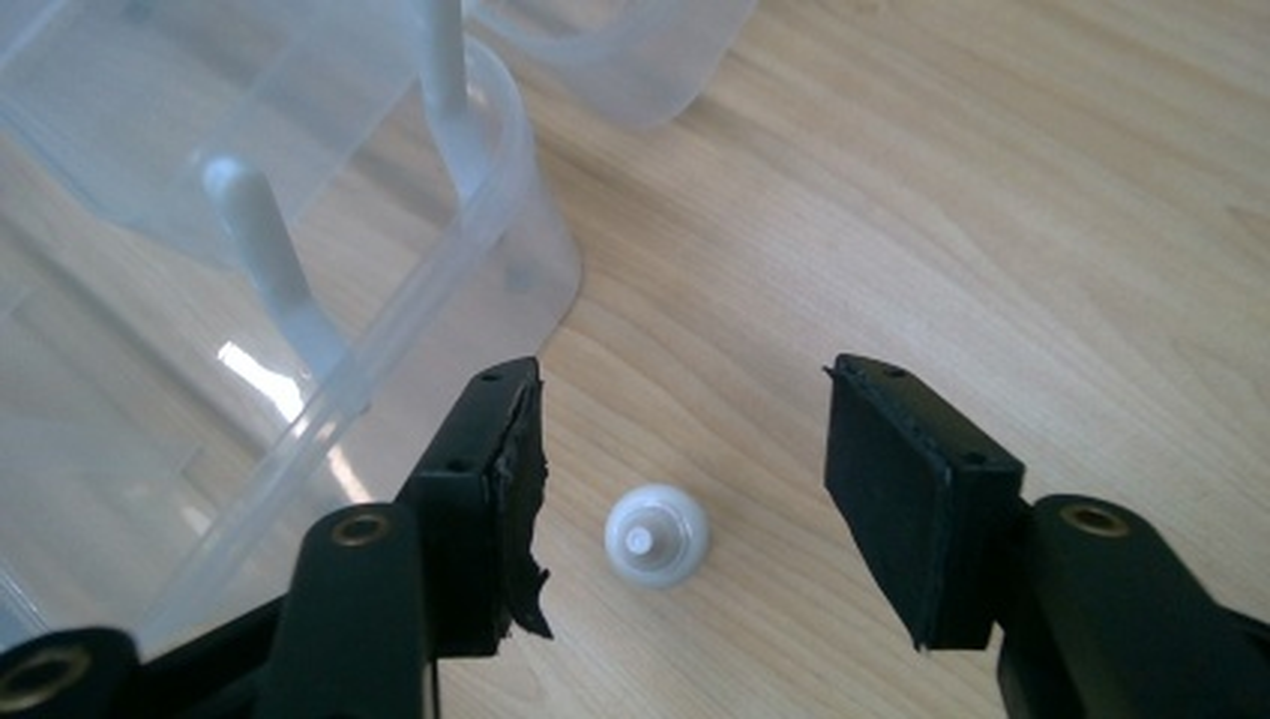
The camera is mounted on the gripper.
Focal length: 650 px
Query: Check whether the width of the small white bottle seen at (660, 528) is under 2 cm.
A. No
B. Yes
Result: A
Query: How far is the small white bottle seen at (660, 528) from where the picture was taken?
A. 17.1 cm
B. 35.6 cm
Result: A
